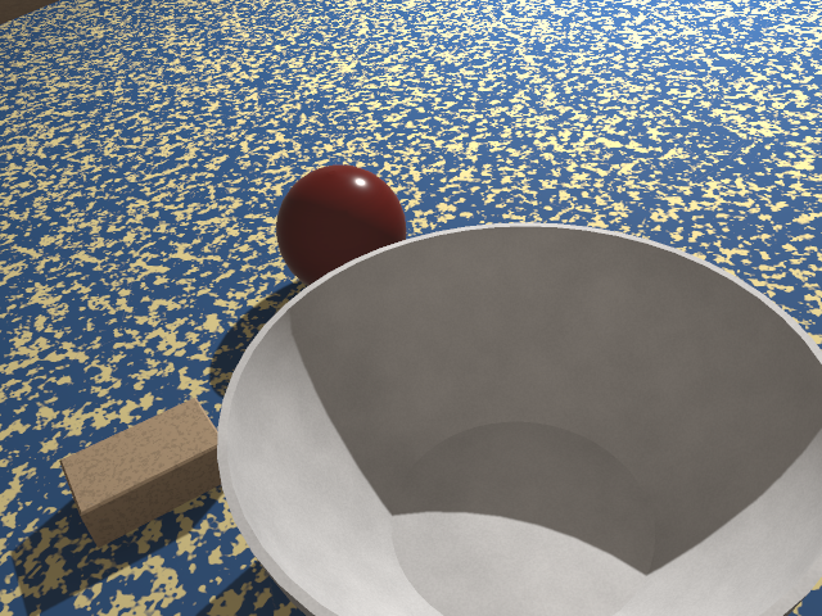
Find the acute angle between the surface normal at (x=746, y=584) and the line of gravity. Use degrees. roughly 56°
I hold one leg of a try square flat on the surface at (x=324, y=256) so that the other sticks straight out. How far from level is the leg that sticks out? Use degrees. roughly 12°
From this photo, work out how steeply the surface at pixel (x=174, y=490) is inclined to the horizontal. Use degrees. roughly 90°
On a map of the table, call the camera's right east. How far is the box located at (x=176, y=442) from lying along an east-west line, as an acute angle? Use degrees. roughly 34°
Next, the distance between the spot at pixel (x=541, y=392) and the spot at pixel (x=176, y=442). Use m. roughly 0.137 metres
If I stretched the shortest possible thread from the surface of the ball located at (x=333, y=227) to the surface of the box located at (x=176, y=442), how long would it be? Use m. roughly 0.079 metres
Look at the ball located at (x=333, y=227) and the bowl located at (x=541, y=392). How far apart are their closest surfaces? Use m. roughly 0.054 metres
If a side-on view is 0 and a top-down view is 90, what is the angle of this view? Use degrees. roughly 38°
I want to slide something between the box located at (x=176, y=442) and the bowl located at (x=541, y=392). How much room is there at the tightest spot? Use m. roughly 0.037 metres
